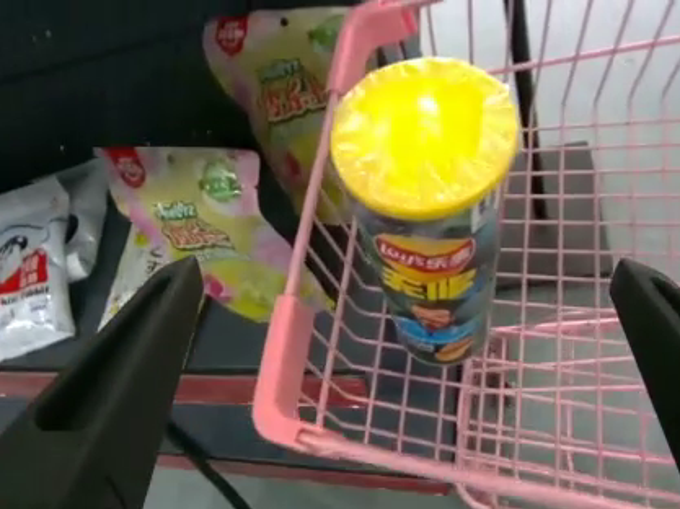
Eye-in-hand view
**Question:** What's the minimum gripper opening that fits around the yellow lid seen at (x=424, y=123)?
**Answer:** 6.7 cm

